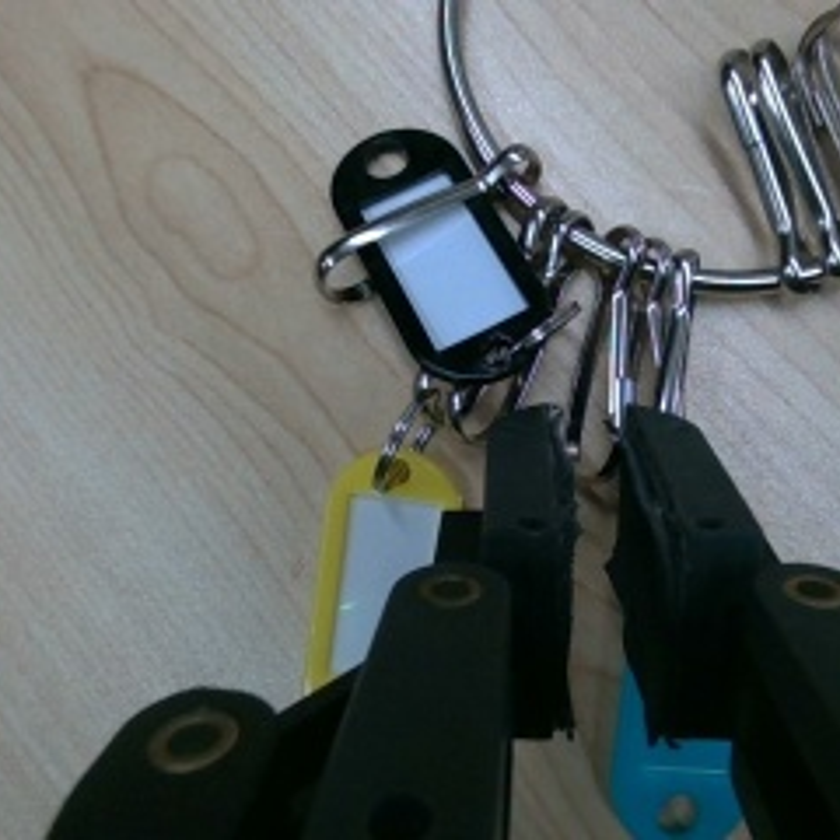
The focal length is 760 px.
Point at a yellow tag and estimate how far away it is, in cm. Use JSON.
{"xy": [379, 537], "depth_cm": 11.7}
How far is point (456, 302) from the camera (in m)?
0.111
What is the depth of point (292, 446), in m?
0.120
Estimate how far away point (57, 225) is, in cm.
12.3
